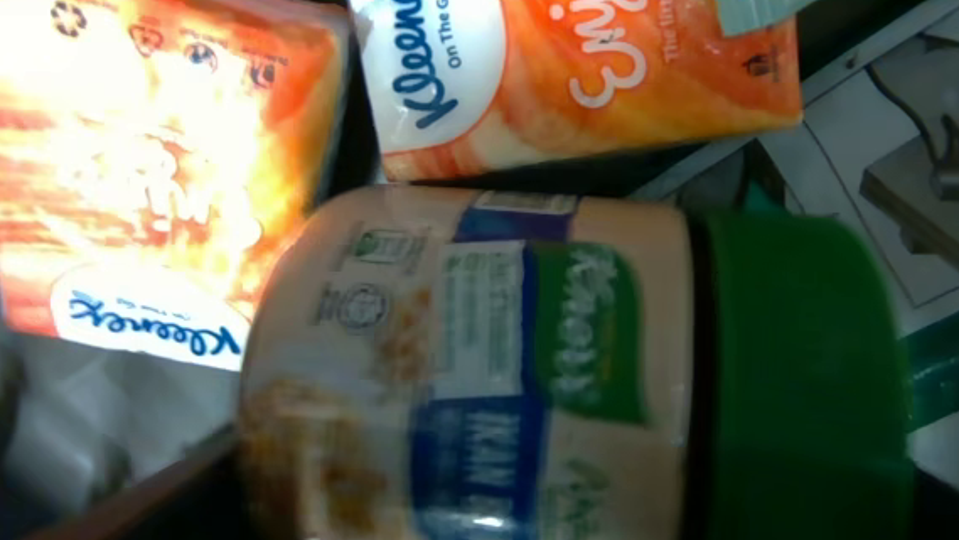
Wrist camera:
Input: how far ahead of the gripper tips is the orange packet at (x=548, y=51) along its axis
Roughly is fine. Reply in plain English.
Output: Along the tool axis, the orange packet at (x=548, y=51) sits beyond the tool tip by 1 in.
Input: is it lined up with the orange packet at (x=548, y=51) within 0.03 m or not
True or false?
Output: False
